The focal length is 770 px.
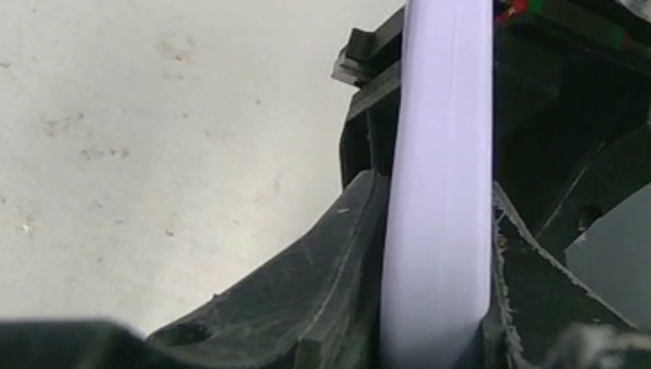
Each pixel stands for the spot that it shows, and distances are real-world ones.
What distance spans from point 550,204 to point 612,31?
0.169 feet

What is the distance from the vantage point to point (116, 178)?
526mm

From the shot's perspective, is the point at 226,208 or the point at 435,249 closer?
the point at 435,249

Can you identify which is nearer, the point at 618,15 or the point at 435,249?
the point at 435,249

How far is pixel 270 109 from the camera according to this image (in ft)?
2.00

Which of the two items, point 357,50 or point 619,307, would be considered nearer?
point 357,50

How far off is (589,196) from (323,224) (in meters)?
0.11

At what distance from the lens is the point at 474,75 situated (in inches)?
3.96

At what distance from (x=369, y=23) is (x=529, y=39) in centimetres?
56.1

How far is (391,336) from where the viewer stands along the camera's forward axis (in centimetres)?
8.8

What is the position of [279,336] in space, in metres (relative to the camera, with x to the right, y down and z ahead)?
(-0.004, 0.014, 0.077)

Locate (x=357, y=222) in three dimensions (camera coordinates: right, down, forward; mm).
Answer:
(5, 5, 114)

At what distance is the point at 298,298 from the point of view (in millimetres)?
89

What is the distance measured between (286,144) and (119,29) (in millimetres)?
149

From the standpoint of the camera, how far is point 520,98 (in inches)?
7.00

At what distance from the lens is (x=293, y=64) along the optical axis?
2.131 ft

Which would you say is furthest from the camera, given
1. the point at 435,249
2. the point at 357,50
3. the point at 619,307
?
the point at 619,307

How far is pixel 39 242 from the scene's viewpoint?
0.48m

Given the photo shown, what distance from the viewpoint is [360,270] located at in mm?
97

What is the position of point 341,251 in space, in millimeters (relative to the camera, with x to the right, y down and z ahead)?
(2, 9, 103)

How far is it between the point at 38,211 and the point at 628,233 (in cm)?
51.1

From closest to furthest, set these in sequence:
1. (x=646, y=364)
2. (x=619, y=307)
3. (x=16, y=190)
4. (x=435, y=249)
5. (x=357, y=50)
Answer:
(x=646, y=364), (x=435, y=249), (x=357, y=50), (x=16, y=190), (x=619, y=307)

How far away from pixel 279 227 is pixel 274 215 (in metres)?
0.01
